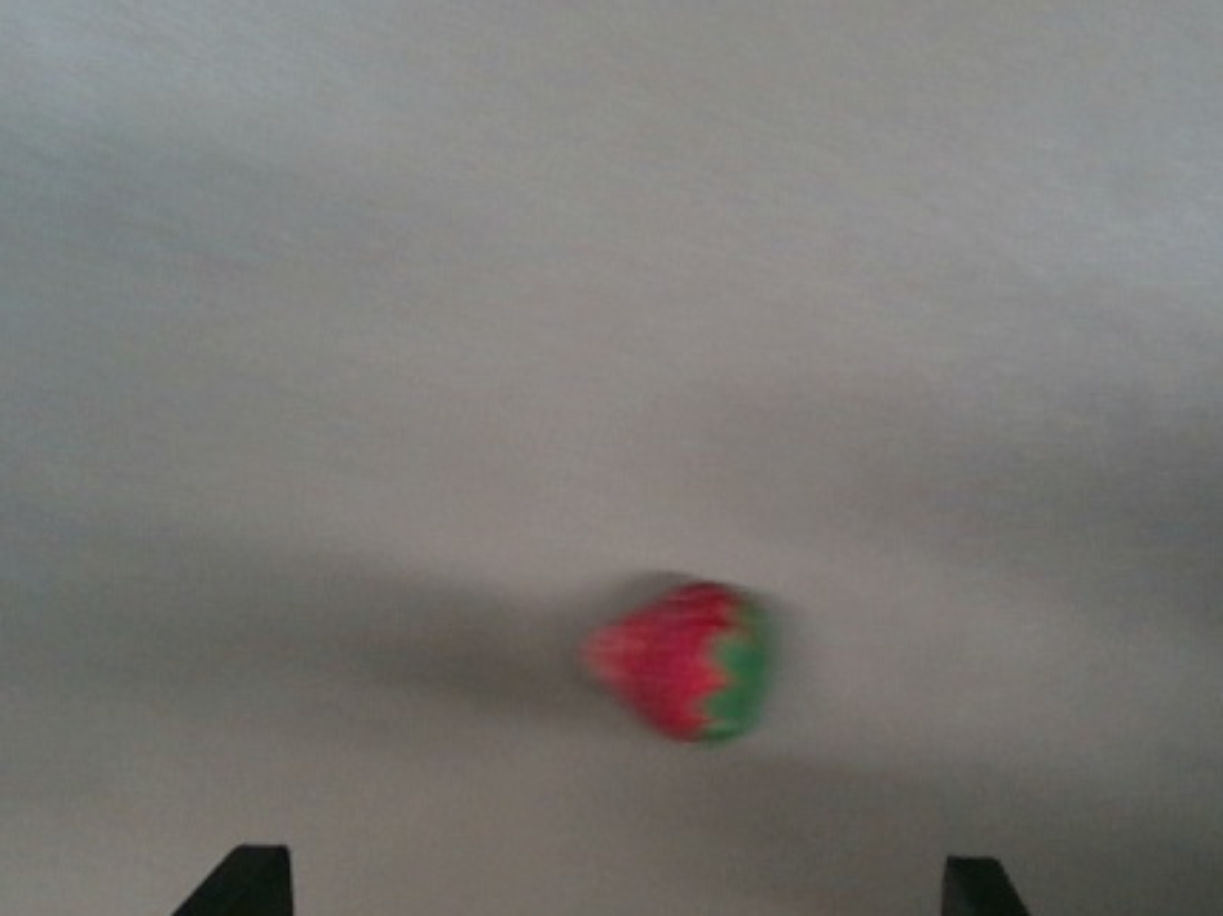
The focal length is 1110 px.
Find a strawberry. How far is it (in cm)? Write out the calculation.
Pixel: (684, 661)
Endpoints: (627, 705), (769, 626)
Apparent size = √((769 - 627)² + (705 - 626)²) = 162 px
Actual size ≈ 3.3 cm
Depth = focal length · actual size / apparent size = 1110 · 3.3 / 162 = 22.6 cm
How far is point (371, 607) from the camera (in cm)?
22.7
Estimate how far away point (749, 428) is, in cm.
22.0
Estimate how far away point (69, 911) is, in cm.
24.2
